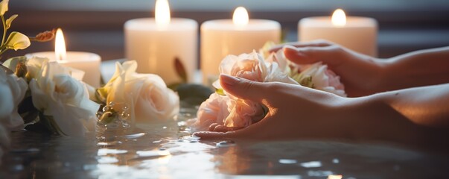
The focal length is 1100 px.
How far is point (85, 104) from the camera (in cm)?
82.3
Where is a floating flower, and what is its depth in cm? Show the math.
Pixel: (140, 94)
Opposite edges: (109, 81), (178, 110)
Apparent size = √((178 − 109)² + (110 − 81)²) = 75 px
Actual size ≈ 6.2 cm
Distance from the camera = focal length × actual size ÷ apparent size = 1100 × 6.2 ÷ 75 = 90.9 cm
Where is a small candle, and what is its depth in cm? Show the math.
Pixel: (342, 31)
Opposite edges: (298, 24), (376, 36)
Apparent size = √((376 − 298)² + (36 − 24)²) = 79 px
Actual size ≈ 8.4 cm
Distance from the camera = focal length × actual size ÷ apparent size = 1100 × 8.4 ÷ 79 = 117.0 cm
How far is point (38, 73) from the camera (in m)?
0.81
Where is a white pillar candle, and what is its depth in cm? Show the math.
Pixel: (233, 39)
Opposite edges: (201, 56), (275, 21)
Apparent size = √((275 − 201)² + (56 − 21)²) = 82 px
Actual size ≈ 8.5 cm
Distance from the camera = focal length × actual size ÷ apparent size = 1100 × 8.5 ÷ 82 = 114.0 cm
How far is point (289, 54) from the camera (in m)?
0.95
